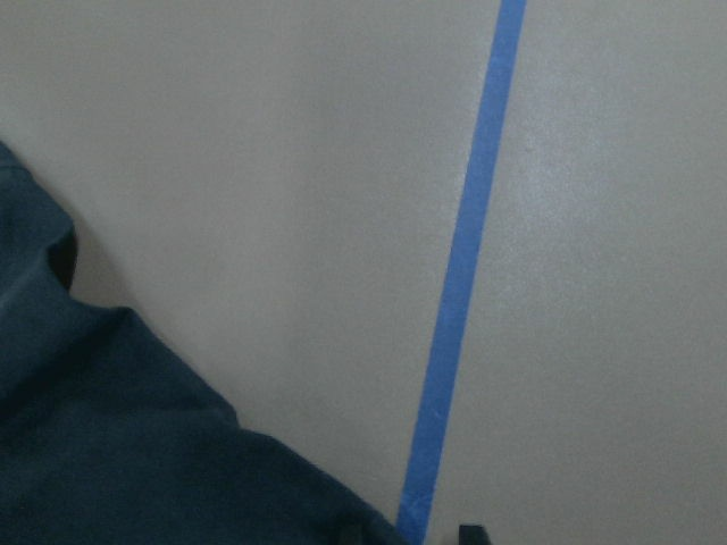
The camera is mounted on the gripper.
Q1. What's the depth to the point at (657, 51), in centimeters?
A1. Approximately 21.0 centimeters

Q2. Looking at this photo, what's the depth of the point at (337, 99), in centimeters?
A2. Approximately 21.6 centimeters

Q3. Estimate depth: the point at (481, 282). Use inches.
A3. Approximately 7.4 inches

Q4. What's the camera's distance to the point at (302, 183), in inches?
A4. Approximately 8.1 inches

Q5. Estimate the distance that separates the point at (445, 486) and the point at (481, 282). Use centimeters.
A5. Approximately 7.0 centimeters

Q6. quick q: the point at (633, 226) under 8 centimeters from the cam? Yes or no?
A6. No

